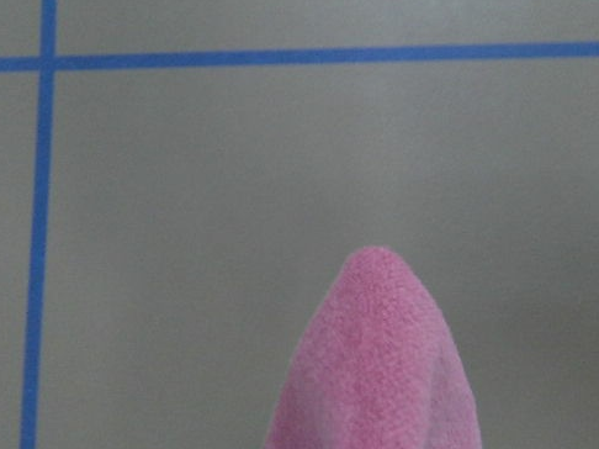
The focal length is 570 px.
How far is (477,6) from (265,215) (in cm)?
19.2

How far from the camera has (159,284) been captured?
0.360m

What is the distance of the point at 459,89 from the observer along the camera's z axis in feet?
1.189

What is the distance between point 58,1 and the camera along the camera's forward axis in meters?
0.387

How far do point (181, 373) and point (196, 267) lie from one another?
0.216 feet

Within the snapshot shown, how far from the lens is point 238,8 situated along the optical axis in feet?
1.241

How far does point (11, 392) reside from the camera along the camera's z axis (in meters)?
0.358

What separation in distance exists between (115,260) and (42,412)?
10.2cm

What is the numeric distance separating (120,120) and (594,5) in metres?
0.314

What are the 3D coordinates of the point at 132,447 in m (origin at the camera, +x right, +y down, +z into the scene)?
(-0.102, 0.136, 0.349)

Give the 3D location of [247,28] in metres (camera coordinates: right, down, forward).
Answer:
(-0.034, -0.127, 0.376)

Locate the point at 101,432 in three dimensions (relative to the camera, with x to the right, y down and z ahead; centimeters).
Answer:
(-12.1, 12.7, 35.1)

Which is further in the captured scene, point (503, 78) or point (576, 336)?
point (503, 78)

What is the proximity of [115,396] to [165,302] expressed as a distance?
0.212ft

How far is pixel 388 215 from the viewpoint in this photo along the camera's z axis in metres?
0.356

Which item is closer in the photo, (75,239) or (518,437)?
(518,437)

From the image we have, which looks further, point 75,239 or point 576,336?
point 75,239

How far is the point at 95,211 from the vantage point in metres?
0.368

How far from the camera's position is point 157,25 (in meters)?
0.380

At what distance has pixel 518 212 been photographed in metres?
0.351

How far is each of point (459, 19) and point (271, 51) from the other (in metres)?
0.123
